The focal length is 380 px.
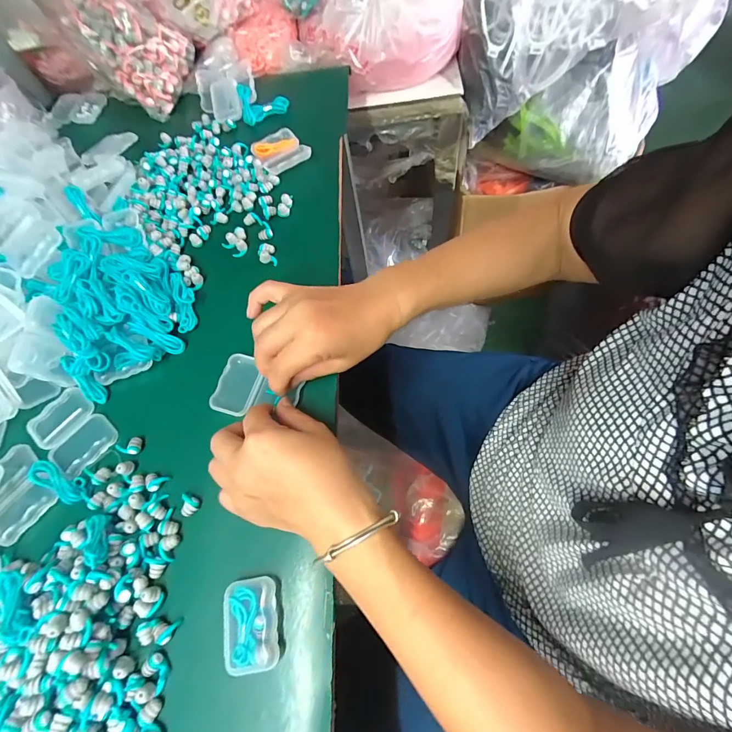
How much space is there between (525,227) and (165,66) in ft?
1.745

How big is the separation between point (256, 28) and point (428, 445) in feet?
2.084

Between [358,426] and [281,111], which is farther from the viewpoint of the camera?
[358,426]

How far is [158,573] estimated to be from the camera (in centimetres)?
29.1

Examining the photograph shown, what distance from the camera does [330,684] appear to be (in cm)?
25.7

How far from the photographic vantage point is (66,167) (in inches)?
19.35

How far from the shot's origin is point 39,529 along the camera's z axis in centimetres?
31.7

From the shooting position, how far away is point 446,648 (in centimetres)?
21.3

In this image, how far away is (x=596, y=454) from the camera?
26.6 cm

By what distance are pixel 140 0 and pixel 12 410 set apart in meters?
0.545

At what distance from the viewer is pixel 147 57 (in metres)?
0.507

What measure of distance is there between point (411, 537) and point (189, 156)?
1.822ft

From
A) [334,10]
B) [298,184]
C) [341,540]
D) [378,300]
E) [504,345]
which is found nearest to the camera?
[341,540]

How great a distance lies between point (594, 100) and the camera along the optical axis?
26.55 inches

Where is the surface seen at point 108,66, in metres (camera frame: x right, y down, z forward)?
(-0.345, -0.402, 0.515)

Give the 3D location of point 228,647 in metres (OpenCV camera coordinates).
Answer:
(-0.093, 0.190, 0.260)

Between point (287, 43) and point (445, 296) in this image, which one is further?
point (287, 43)

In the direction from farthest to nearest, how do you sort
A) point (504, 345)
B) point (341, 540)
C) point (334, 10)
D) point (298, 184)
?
point (504, 345) → point (334, 10) → point (298, 184) → point (341, 540)

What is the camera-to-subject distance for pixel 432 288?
323mm

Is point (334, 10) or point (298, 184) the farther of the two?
point (334, 10)

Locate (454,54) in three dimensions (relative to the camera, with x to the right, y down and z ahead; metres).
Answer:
(0.137, -0.486, 0.599)

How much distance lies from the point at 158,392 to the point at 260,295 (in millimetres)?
157

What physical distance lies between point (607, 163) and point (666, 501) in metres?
0.740
